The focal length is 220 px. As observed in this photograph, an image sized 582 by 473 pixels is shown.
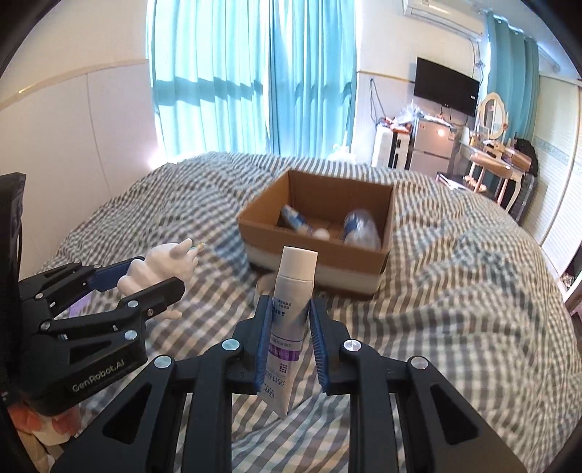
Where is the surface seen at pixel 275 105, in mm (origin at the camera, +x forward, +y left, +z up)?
(2086, 172, 1501)

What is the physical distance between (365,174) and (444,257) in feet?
1.250

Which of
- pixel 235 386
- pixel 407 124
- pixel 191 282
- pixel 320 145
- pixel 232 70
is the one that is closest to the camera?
pixel 235 386

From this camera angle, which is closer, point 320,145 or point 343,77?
point 343,77

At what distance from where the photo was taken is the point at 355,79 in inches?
68.82

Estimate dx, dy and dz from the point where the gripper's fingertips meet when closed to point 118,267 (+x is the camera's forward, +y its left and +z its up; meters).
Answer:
(0.011, 0.140, 0.018)

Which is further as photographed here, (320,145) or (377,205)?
(320,145)

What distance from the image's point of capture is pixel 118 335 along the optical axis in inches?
3.04

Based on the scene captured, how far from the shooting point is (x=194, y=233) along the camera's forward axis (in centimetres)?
37.1

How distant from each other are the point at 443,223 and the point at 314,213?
325 millimetres

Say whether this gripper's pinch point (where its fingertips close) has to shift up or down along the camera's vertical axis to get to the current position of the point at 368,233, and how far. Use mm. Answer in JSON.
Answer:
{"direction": "up", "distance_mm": 55}

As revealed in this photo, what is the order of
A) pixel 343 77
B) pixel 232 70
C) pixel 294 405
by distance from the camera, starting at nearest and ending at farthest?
pixel 294 405
pixel 232 70
pixel 343 77

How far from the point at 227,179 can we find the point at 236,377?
1.883 ft

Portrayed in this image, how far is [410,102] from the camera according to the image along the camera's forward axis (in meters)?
1.665

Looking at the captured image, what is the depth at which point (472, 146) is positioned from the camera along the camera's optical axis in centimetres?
149.3

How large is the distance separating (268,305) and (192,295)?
201mm

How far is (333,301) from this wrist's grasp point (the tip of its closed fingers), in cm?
22.6

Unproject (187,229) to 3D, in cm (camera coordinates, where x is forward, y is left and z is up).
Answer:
(36.8, 18.4, 2.7)

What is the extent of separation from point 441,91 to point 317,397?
252.7 cm

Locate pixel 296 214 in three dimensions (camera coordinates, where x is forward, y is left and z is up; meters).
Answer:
(0.426, -0.010, 0.058)

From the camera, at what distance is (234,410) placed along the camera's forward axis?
7.23 inches

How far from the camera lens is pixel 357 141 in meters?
2.130

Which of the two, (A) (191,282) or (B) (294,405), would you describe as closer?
(B) (294,405)

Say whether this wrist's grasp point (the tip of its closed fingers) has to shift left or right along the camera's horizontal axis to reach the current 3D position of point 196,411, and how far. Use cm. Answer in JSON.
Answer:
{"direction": "left", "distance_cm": 2.8}

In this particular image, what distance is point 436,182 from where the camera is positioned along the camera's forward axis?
61.2 centimetres

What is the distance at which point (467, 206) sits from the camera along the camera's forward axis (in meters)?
0.547

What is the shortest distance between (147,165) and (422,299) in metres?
1.073
